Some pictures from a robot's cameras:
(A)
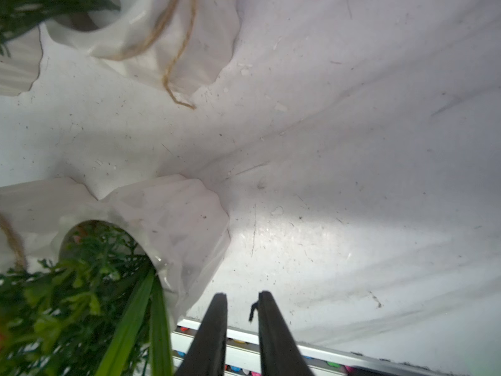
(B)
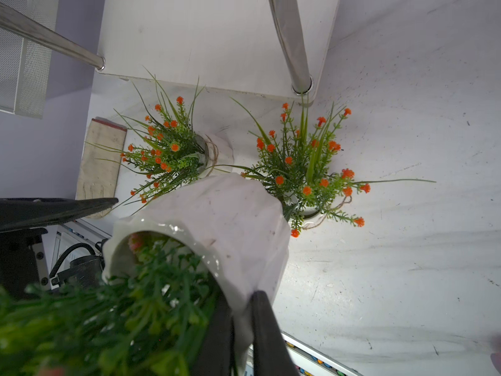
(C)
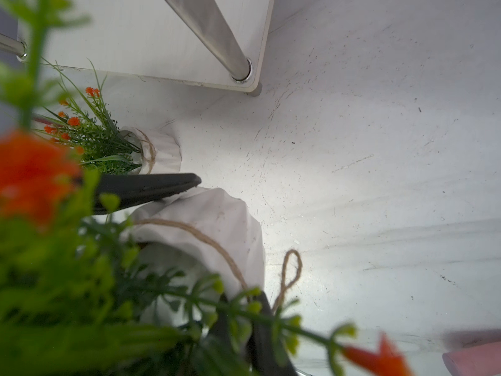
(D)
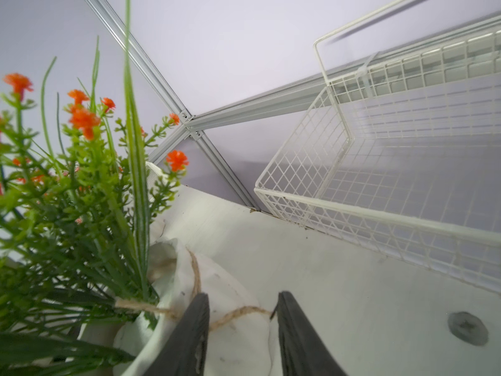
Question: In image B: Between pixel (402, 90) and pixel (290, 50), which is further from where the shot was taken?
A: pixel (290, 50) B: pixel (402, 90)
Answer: B

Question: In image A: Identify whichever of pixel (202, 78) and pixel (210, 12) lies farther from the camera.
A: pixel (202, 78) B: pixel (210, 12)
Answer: A

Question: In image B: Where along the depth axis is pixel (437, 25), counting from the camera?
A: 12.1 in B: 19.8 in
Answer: A

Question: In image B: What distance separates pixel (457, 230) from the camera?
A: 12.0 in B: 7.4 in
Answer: A

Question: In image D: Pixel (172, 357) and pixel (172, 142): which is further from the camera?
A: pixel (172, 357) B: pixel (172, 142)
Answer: B

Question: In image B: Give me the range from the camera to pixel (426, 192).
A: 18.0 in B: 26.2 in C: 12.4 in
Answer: C

